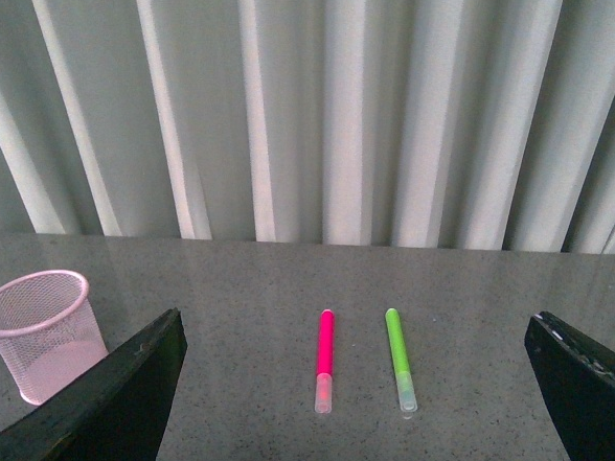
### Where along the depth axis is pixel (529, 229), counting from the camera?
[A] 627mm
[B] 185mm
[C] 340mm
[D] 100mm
A

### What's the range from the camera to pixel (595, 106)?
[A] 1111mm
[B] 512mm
B

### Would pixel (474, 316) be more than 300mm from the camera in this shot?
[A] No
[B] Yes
B

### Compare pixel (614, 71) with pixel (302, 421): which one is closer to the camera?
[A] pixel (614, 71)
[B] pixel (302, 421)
B

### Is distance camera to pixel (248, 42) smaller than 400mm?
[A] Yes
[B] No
B

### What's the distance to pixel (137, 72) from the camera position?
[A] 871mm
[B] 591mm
B

